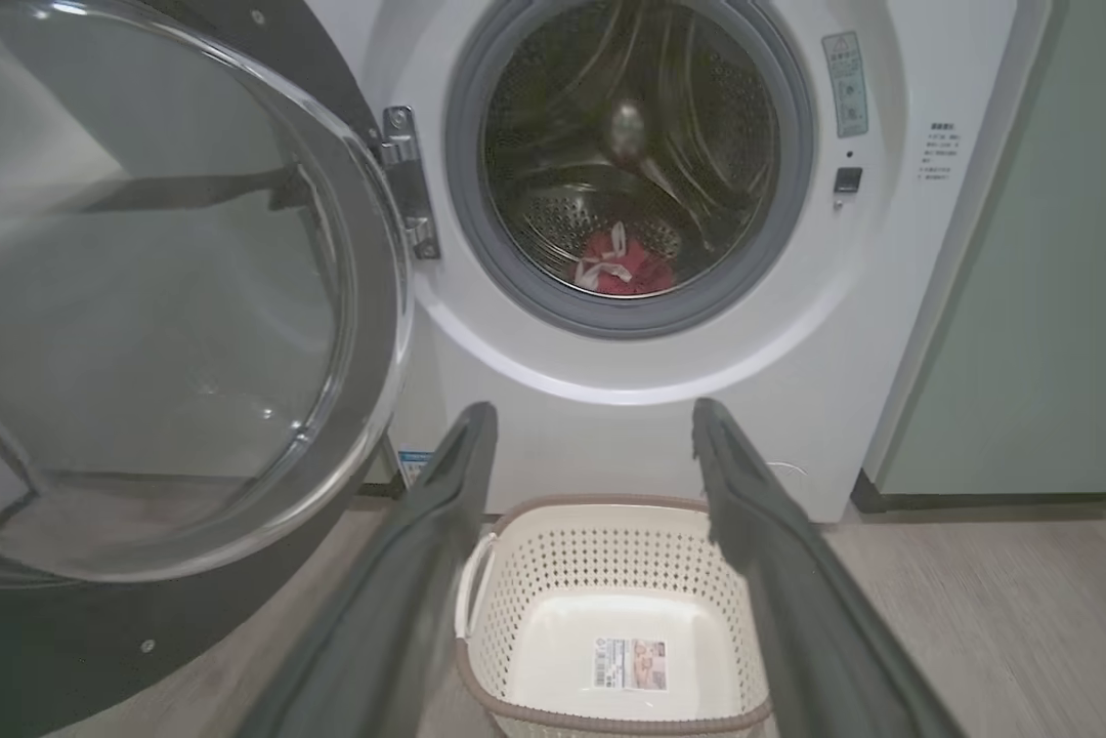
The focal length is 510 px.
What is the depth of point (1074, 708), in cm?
50.8
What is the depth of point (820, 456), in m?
0.621
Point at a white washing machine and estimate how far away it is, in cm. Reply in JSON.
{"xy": [800, 106], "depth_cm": 42.0}
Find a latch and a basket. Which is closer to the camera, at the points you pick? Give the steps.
Latch: pixel (399, 147), depth ~ 43.6 cm
Basket: pixel (604, 631), depth ~ 59.1 cm
Comparison: 43.6 < 59.1
Answer: latch
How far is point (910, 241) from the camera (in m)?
0.462
